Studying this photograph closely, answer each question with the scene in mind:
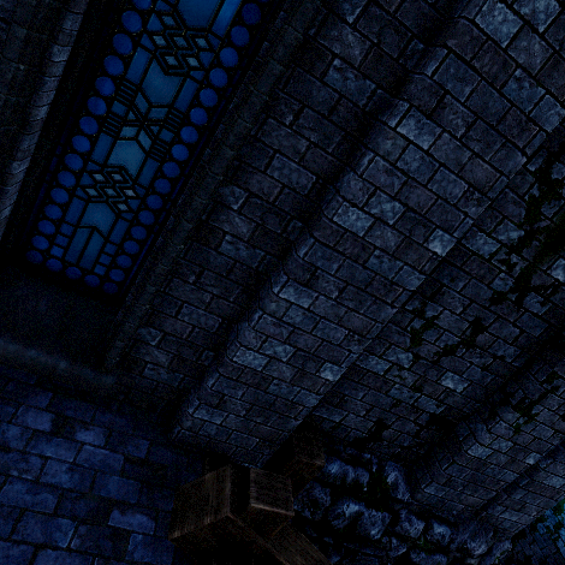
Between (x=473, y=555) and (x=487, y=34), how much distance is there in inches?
230

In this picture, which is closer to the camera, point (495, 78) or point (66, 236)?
point (495, 78)

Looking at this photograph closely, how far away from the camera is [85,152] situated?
10.0ft

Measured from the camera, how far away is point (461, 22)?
213 cm

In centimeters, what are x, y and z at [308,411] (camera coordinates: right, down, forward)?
(26, 121, 381)

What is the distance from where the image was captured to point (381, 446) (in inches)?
182

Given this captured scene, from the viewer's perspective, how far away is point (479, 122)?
242 centimetres

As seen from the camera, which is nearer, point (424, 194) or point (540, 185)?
point (424, 194)

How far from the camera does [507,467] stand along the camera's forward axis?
14.9ft

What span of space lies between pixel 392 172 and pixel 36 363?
309cm

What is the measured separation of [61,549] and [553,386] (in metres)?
4.40

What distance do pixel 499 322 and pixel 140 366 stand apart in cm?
347

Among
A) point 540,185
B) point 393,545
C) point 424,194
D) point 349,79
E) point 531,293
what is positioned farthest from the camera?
point 393,545

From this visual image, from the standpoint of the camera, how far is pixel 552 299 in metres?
3.67

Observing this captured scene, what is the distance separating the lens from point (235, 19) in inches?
103

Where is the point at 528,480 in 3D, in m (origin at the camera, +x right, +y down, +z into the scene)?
(2.95, 2.34, 4.74)

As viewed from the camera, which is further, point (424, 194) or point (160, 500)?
point (160, 500)

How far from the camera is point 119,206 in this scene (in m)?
3.32

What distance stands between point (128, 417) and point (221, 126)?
2.83m

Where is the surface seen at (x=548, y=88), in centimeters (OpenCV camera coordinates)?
(175, -128, 234)

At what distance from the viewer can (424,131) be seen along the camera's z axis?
244 cm

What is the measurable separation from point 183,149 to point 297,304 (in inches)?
61.9

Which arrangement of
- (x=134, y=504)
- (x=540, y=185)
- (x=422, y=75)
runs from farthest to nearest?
1. (x=134, y=504)
2. (x=540, y=185)
3. (x=422, y=75)
